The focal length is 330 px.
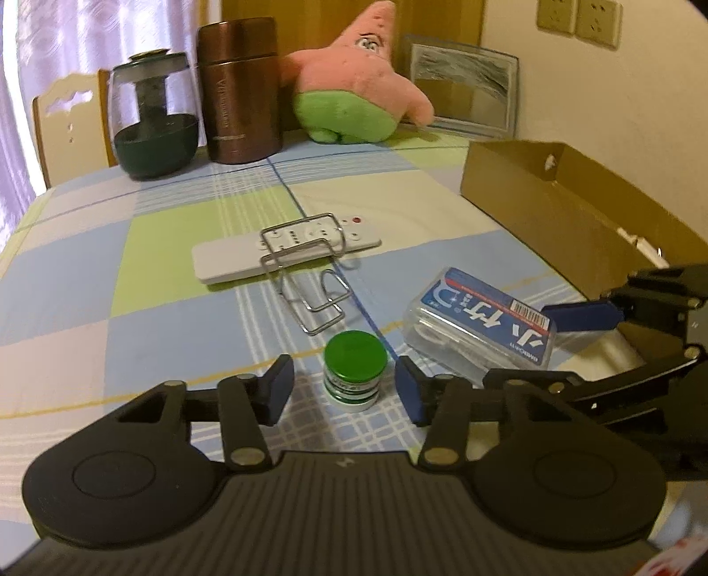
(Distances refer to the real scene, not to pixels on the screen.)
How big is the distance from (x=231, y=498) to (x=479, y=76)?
2.074 ft

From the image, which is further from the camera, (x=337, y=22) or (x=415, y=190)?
(x=337, y=22)

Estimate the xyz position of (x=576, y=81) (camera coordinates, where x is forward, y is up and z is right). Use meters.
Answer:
(0.367, 0.330, 0.381)

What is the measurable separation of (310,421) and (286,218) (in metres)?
0.193

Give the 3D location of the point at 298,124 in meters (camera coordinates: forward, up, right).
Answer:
(0.475, 0.247, -0.073)

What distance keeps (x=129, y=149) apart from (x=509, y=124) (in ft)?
1.970

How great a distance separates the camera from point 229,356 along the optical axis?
18.2 centimetres

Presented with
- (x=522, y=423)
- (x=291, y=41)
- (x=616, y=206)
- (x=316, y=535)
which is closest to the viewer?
(x=316, y=535)

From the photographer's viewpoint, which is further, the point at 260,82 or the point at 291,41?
the point at 291,41

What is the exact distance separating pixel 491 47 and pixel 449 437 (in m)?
0.716

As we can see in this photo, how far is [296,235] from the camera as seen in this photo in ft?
0.803

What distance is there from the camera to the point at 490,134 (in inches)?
20.00

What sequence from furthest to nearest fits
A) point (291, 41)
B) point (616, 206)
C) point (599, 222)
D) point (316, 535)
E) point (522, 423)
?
1. point (291, 41)
2. point (616, 206)
3. point (599, 222)
4. point (522, 423)
5. point (316, 535)

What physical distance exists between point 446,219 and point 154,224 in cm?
28.7

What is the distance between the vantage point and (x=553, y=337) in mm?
157

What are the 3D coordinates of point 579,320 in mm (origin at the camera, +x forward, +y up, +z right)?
(155, -22, 135)

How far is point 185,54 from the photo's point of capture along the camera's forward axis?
1.001ft

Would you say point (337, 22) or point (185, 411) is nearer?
point (185, 411)

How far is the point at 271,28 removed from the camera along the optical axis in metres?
0.318

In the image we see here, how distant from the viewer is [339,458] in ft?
0.198

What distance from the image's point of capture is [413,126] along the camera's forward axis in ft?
1.704

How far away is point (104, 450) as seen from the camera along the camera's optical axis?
1.98 inches

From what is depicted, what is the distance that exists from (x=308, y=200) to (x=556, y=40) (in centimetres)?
51.9
